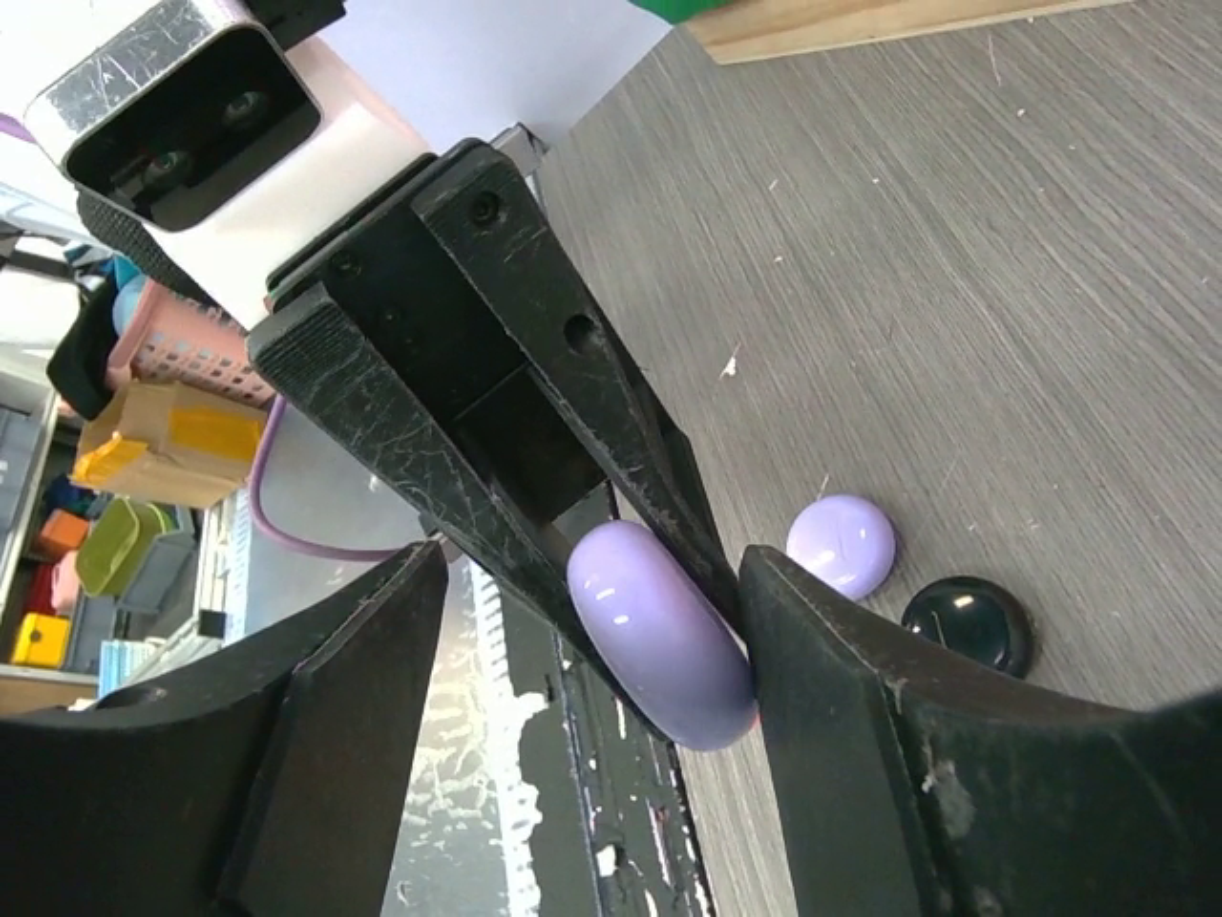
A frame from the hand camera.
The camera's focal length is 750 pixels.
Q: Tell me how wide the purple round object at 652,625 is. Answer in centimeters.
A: 2.2 cm
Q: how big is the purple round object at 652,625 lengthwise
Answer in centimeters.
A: 4.7 cm
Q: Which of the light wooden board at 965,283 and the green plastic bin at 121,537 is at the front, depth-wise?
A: the light wooden board
